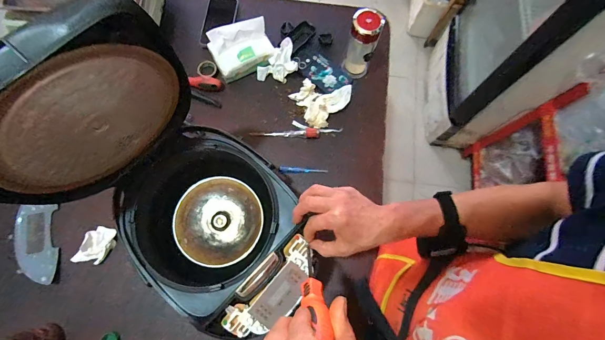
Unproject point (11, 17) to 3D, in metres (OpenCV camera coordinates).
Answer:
(-0.661, -0.346, 0.669)

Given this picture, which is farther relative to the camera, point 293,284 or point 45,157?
point 293,284

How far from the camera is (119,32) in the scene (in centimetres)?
30.4

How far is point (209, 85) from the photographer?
71.5 centimetres

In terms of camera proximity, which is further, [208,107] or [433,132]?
[433,132]

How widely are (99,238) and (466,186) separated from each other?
147.7 centimetres

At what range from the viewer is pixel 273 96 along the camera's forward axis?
0.740 meters

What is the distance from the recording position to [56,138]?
13.74 inches

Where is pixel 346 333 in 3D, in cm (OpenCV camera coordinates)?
(3.9, 14.2, 25.6)

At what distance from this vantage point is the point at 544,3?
102.9cm

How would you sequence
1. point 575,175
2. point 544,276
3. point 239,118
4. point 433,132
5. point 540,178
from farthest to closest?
1. point 433,132
2. point 540,178
3. point 239,118
4. point 575,175
5. point 544,276

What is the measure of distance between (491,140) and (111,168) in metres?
1.435

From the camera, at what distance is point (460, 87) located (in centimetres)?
135.0

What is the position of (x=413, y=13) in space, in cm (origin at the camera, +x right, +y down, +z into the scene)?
(64.9, -91.8, 172.9)

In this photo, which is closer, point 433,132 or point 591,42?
point 591,42

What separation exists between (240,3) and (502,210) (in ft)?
2.628

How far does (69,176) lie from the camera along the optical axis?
402 millimetres

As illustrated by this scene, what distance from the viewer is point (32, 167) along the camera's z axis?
349 mm

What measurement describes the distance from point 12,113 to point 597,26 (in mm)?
1152

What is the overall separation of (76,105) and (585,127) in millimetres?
1278

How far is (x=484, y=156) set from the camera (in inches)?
53.36

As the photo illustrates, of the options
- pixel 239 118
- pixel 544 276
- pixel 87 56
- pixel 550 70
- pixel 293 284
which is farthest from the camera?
pixel 550 70

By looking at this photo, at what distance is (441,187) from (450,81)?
50.3 centimetres
